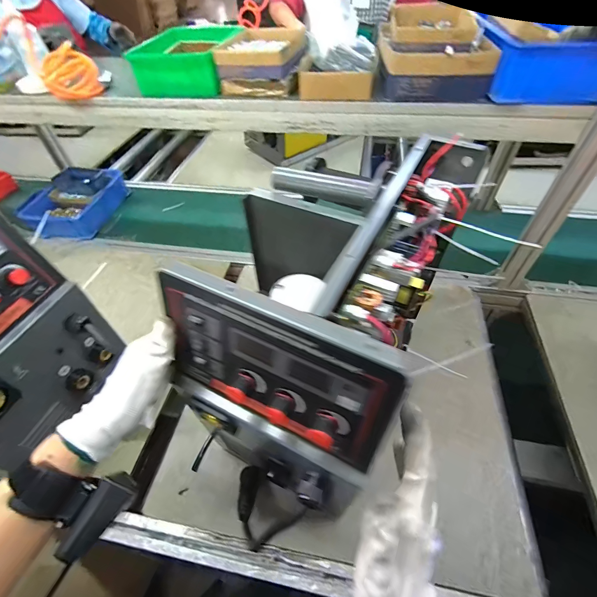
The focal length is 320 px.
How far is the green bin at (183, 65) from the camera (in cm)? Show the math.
Opposite edges: (124, 58), (242, 28)
Real span: about 27.5 cm
Span in pixels = sqrt((242 - 124)^2 + (58 - 28)^2) = 122 px
Distance = focal length * real span / span in pixels = 320 * 27.5 / 122 = 72.1 cm
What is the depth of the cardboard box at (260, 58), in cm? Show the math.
Opposite edges: (213, 51), (307, 50)
Real span: about 18.9 cm
Span in pixels = sqrt((307 - 213)^2 + (51 - 50)^2) = 94 px
Distance = focal length * real span / span in pixels = 320 * 18.9 / 94 = 64.3 cm
